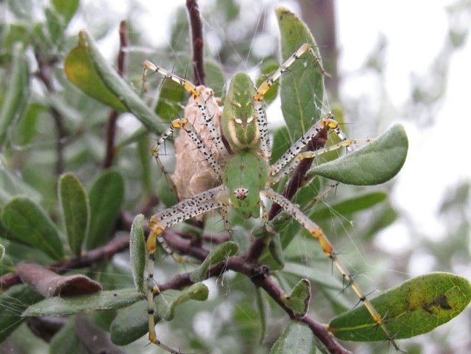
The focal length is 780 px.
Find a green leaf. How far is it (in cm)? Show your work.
Position in the image: (299, 76)
Edges: (292, 12), (303, 131)
Apparent size = sqrt((303 - 292)^2 + (131 - 12)^2) = 120 px
Physical size: about 1.6 cm
Distance = focal length * physical size / apparent size = 780 * 1.6 / 120 = 10.4 cm
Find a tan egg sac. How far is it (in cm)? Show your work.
Position in the image: (190, 157)
Edges: (189, 196), (205, 87)
Apparent size = sqrt((205 - 189)^2 + (196 - 87)^2) = 110 px
Physical size: about 1.6 cm
Distance = focal length * physical size / apparent size = 780 * 1.6 / 110 = 11.3 cm
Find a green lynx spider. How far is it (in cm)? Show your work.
Position in the image: (243, 172)
Edges: (176, 352), (232, 78)
Apparent size = sqrt((232 - 176)^2 + (352 - 78)^2) = 280 px
Physical size: about 3.9 cm
Distance = focal length * physical size / apparent size = 780 * 3.9 / 280 = 10.9 cm
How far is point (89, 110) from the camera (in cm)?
15.4
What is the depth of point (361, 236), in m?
0.153
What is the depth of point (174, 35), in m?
0.161
